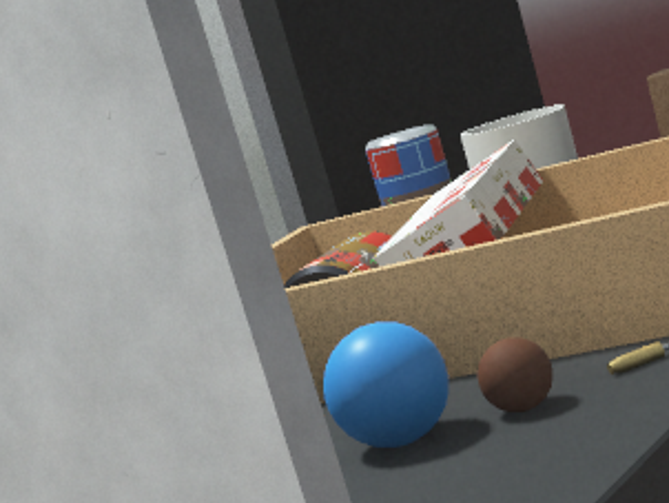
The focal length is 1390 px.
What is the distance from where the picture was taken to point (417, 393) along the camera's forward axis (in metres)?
0.706

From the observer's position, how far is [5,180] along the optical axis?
444 millimetres

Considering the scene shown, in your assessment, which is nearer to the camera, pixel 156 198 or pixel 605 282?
pixel 156 198

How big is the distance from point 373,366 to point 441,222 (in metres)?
0.244

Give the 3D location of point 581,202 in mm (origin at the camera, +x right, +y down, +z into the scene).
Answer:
(193, -38, 1088)

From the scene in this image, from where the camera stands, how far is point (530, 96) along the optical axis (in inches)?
109.74

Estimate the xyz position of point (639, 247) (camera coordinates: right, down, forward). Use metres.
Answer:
(0.173, -0.003, 0.787)

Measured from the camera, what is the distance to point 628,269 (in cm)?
79.2

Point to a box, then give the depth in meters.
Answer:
(468,209), 0.922 meters

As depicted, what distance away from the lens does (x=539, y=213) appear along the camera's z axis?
43.36 inches

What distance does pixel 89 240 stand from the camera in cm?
43.1

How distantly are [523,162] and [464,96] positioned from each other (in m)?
1.557

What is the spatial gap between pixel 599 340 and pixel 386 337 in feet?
0.520

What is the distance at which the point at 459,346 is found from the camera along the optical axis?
0.839 meters

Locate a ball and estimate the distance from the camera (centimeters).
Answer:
[515,375], 71.1 centimeters

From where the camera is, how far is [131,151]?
1.345ft

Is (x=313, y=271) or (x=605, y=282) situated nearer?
(x=605, y=282)

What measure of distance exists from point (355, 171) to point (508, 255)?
1488mm

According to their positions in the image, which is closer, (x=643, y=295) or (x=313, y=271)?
(x=643, y=295)
